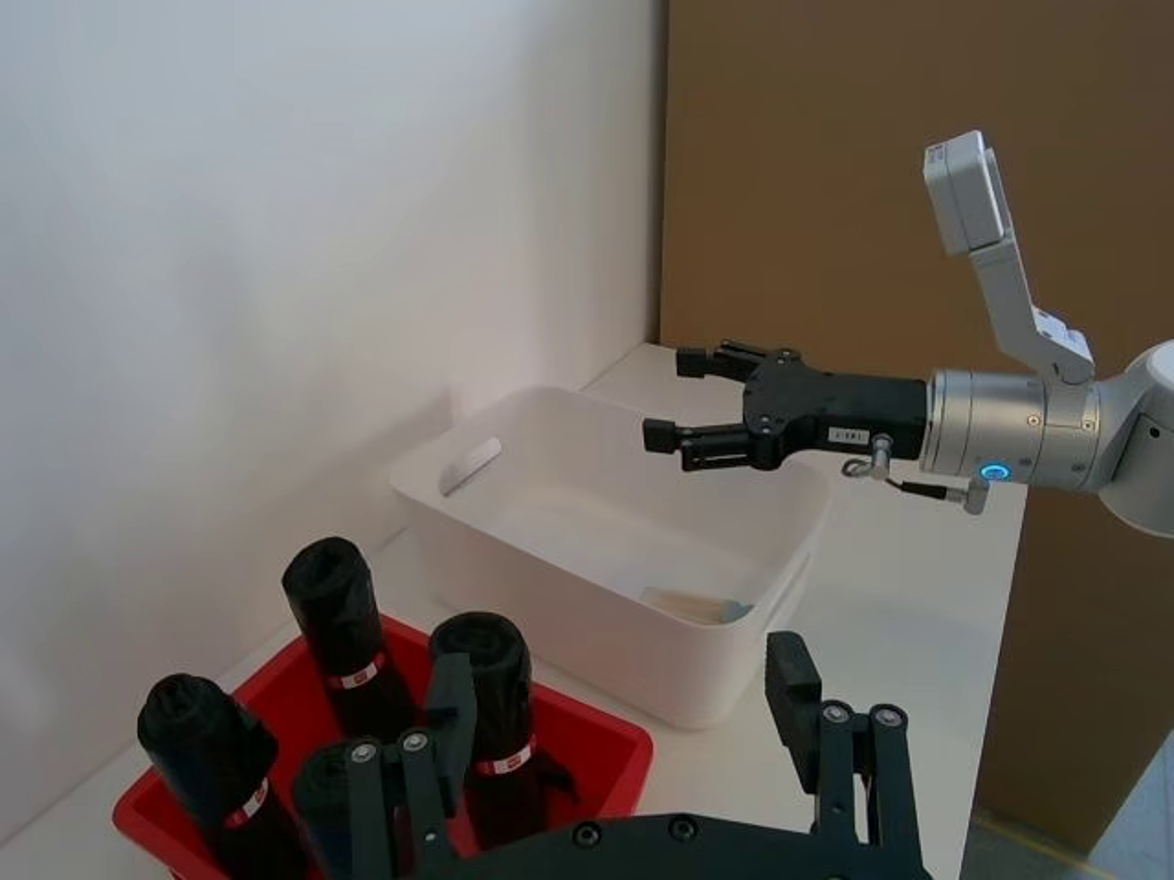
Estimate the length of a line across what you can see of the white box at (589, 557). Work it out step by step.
Real size: about 22.0 cm
Opposite edges: (556, 665), (634, 412)
Apparent size = sqrt((634 - 556)^2 + (665 - 412)^2) = 265 px
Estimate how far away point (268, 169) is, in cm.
46.6
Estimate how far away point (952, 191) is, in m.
0.299
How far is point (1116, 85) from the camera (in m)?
0.630
